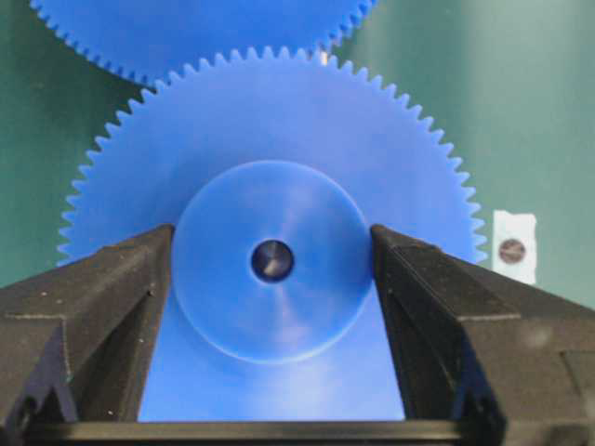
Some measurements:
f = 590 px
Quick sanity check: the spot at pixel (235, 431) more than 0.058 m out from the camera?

yes

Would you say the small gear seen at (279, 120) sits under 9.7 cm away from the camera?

no

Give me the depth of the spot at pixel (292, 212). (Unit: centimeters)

15.1 cm

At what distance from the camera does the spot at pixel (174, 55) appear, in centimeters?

17.6 cm

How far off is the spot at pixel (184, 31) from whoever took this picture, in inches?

6.9 in

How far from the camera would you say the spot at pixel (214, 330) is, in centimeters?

15.4 cm

